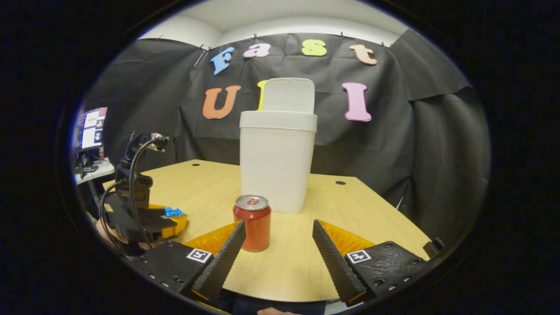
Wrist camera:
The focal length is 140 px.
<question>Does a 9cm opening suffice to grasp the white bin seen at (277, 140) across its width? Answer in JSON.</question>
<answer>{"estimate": false}</answer>
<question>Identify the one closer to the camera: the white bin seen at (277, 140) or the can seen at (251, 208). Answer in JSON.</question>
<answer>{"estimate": "can"}</answer>
